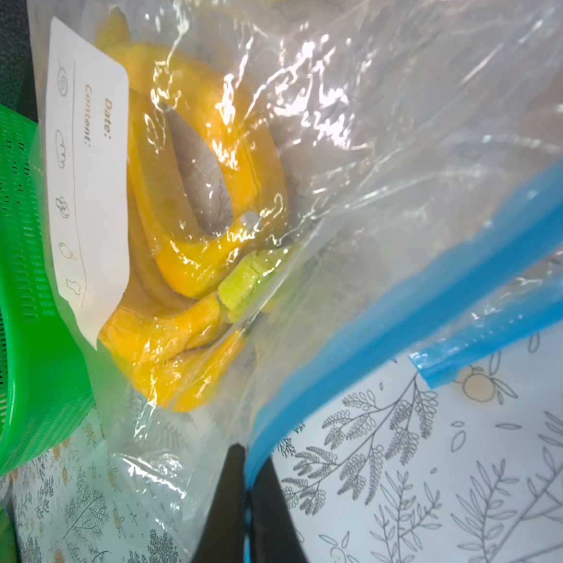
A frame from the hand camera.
Question: If the camera had to dodge the blue zip strip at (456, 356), which way should it dodge, right or left?
Answer: left

Question: Would the blue zip strip be cut away before the middle if you cropped the photo bit by bit from its left side?
Answer: no

Question: Does a leftward nudge carry the green basket at (19, 388) away from the centre or toward the centre of the image?
Answer: away from the centre

